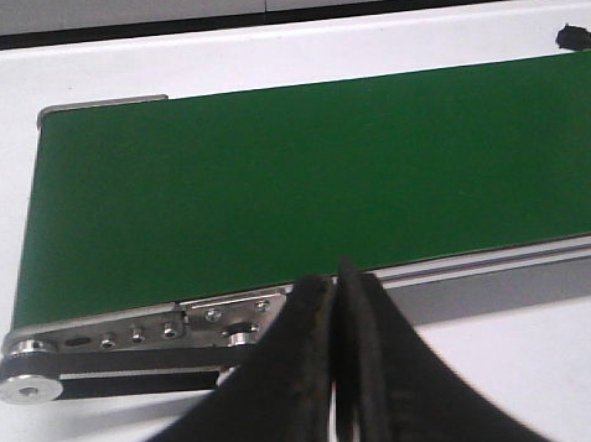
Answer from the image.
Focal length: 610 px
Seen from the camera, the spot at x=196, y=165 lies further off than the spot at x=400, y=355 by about 27.1 cm.
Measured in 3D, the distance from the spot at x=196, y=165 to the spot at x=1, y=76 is 25.5 cm.
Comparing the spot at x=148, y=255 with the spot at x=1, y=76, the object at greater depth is the spot at x=1, y=76.
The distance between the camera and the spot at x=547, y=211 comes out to 33.1 cm.
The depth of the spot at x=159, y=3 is 52.6 cm.
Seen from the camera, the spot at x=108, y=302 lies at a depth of 30.5 cm.
